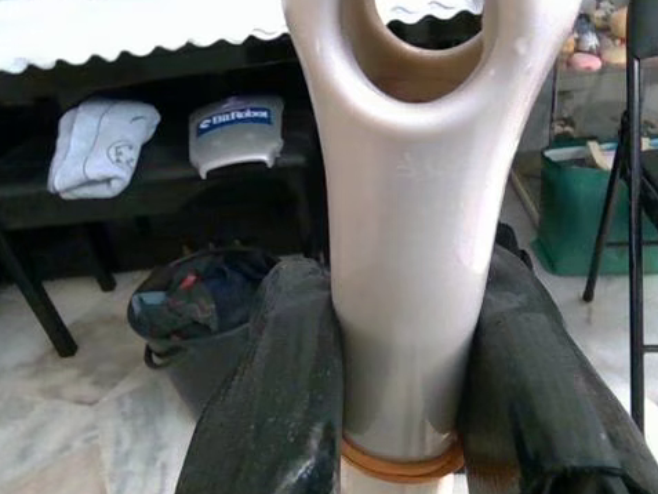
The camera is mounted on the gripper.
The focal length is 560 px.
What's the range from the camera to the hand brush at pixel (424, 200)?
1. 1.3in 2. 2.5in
2. 2.5in
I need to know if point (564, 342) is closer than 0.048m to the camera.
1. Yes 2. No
2. No
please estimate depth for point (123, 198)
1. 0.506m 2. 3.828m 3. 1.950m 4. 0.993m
4. 0.993m
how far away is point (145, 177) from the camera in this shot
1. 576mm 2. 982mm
2. 982mm
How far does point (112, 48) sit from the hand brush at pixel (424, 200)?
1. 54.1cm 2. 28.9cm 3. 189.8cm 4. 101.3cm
4. 101.3cm
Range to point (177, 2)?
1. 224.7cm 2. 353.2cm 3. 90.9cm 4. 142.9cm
3. 90.9cm
